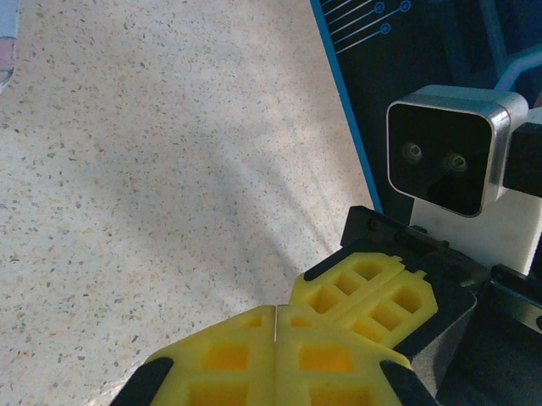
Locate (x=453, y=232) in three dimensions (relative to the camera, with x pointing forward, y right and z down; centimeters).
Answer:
(14.9, 8.3, 1.3)

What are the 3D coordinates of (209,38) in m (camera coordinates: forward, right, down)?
(0.340, -0.064, -0.170)

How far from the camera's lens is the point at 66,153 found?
0.21 meters

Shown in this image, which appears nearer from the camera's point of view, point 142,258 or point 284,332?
point 284,332

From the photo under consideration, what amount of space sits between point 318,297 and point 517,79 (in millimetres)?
556

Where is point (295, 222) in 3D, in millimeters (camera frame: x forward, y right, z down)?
(398, 30, 24)

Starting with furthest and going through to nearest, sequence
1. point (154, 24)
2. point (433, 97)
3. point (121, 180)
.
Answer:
point (154, 24) → point (121, 180) → point (433, 97)

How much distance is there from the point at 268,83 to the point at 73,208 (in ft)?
0.93

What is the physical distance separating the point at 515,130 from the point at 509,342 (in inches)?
3.00

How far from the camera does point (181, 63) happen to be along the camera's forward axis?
0.30 m

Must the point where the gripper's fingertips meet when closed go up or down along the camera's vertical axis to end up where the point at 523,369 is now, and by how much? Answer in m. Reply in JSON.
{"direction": "down", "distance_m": 0.024}

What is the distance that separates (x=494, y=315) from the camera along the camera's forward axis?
12.6 cm

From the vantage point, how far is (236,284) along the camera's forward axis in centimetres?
30.3

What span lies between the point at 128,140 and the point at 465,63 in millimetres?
532

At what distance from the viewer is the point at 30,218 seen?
187mm

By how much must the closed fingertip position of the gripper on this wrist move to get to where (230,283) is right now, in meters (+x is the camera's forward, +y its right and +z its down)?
(0.204, -0.037, 0.039)

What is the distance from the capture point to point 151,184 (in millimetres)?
254

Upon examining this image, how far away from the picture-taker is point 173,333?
0.800 feet

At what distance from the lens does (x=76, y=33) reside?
0.754 ft

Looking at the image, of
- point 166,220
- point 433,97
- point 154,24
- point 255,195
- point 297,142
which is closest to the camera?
point 433,97

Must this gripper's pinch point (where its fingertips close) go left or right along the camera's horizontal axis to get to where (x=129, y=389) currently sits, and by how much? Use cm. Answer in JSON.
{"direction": "left", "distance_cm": 2.5}

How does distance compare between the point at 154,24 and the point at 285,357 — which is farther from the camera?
the point at 154,24

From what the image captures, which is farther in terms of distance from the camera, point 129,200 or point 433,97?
point 129,200

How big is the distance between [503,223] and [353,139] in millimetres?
499

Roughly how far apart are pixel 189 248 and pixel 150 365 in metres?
0.21

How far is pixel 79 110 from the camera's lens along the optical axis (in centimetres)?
22.1

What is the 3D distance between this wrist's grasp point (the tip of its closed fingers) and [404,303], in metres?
0.05
